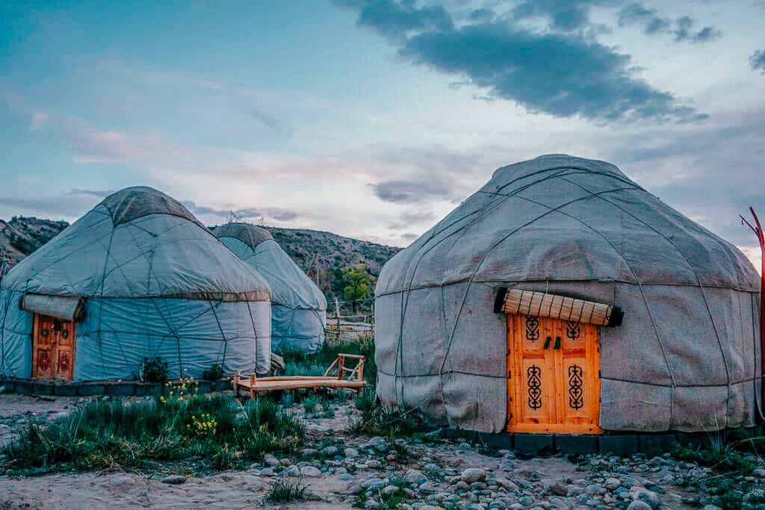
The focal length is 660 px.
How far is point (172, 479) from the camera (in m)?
4.730
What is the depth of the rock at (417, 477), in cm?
491.8
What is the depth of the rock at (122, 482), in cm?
453.9
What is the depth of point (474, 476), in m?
5.012
